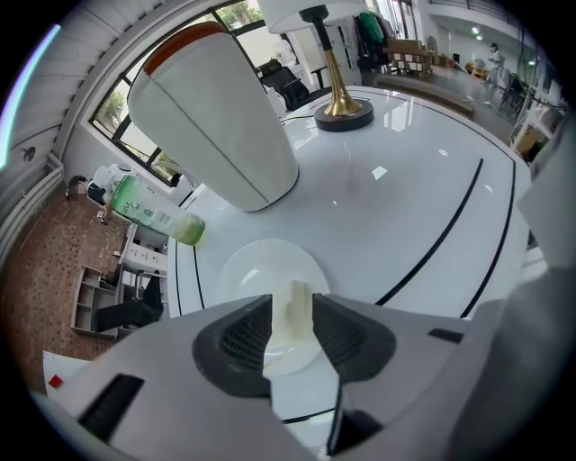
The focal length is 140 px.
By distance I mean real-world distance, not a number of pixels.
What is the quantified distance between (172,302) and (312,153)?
42.1cm

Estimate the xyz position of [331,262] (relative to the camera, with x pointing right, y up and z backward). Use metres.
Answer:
(0.043, -0.035, -0.139)

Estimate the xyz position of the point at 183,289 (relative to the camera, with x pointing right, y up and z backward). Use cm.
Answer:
(-21.7, -12.1, -21.9)

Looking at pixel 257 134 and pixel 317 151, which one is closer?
pixel 257 134

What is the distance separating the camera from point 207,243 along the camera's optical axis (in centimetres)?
24.0

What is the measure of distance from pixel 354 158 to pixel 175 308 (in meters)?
0.433

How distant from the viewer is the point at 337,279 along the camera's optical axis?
129mm

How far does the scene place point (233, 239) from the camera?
8.39 inches

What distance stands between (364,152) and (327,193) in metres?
0.098

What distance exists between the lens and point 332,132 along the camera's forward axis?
0.239 metres

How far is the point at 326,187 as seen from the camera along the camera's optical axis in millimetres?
183

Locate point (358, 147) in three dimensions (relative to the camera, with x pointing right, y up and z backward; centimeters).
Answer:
(11.3, 13.8, -19.3)

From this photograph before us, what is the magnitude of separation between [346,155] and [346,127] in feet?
0.313

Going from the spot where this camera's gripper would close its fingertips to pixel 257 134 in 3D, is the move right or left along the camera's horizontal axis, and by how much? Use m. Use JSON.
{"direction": "left", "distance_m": 0.047}

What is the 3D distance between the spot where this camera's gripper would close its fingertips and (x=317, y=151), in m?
0.231

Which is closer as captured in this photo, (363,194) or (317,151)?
(363,194)

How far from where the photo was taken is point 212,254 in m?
0.220

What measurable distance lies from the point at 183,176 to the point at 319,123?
9.869ft

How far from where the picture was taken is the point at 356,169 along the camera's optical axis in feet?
0.574

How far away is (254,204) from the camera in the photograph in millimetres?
215

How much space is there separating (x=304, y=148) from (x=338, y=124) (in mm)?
89

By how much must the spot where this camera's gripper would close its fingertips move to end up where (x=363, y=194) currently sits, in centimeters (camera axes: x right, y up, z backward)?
(8.3, 9.8, -4.6)

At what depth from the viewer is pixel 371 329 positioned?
0.165 feet
